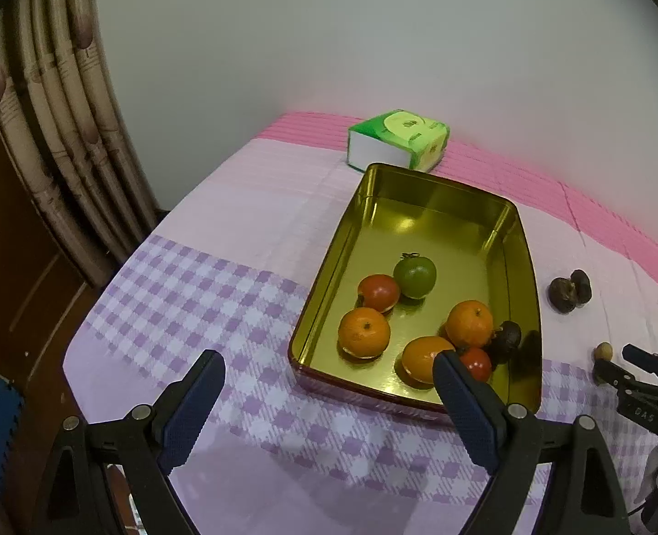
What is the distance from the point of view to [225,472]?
150 mm

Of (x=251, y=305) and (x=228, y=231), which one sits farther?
(x=228, y=231)

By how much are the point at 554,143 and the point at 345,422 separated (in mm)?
557

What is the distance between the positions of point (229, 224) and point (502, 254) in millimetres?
311

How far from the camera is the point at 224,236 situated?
11.44 inches

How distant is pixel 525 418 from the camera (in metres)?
0.059

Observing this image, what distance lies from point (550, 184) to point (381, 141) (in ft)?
1.171

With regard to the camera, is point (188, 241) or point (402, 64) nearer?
point (188, 241)

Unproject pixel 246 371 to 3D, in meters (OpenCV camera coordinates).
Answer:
(-0.063, 0.079, 0.199)

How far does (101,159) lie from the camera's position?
25.97 inches

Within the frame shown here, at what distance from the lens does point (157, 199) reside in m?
0.964

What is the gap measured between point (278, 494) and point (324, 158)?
401 mm

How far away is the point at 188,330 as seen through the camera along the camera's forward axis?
22.1cm

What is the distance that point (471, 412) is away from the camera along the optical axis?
0.232 feet

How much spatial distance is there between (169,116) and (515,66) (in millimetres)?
839

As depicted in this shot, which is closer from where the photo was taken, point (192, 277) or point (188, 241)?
point (192, 277)

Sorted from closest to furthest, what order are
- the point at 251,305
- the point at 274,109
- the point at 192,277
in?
1. the point at 251,305
2. the point at 192,277
3. the point at 274,109

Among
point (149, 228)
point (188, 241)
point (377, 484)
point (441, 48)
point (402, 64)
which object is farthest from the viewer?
point (149, 228)

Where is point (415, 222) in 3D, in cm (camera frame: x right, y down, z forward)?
(9.7, -5.1, 30.4)

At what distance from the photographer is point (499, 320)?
0.226m

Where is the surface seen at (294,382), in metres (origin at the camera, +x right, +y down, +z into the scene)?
(-0.026, 0.085, 0.197)

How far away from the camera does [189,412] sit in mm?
73

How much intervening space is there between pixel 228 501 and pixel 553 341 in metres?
0.317
